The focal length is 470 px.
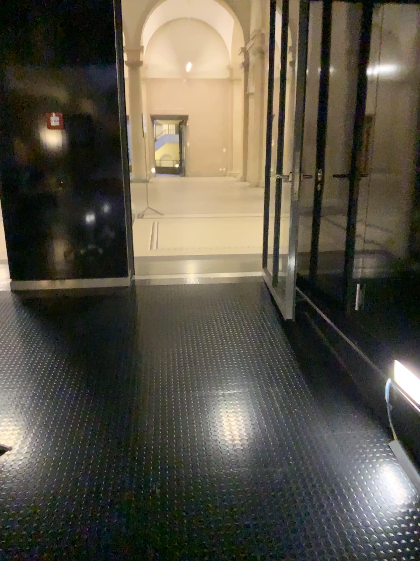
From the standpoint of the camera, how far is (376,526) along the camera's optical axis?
5.93ft

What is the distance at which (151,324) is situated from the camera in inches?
139

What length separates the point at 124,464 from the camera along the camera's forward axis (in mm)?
2121

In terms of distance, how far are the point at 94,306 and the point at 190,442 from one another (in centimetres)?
197

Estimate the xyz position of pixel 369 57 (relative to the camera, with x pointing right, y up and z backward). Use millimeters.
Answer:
(1026, 1387, -2990)

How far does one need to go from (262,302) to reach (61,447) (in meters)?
2.15

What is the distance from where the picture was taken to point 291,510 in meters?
1.88

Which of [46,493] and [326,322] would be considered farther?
[326,322]

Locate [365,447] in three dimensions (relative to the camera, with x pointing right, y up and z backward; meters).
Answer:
(0.75, -0.82, -2.24)

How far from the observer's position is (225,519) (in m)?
1.84

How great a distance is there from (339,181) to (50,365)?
2.51 metres

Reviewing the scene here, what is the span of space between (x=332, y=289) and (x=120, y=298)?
179cm

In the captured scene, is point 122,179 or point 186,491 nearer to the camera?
point 186,491

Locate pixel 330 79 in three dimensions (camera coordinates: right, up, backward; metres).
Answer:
(0.91, 1.47, -3.53)

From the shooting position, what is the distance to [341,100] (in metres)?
3.59

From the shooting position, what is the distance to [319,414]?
248 centimetres

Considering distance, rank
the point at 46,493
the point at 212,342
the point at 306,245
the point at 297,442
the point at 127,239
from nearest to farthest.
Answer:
the point at 46,493 → the point at 297,442 → the point at 212,342 → the point at 306,245 → the point at 127,239

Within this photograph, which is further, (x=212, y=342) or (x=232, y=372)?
(x=212, y=342)

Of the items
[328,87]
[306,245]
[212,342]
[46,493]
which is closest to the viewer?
[46,493]

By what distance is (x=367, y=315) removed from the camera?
3369 millimetres

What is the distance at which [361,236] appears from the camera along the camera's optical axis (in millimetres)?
3307

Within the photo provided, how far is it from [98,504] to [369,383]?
1.57 meters

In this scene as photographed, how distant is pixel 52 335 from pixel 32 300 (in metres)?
0.82
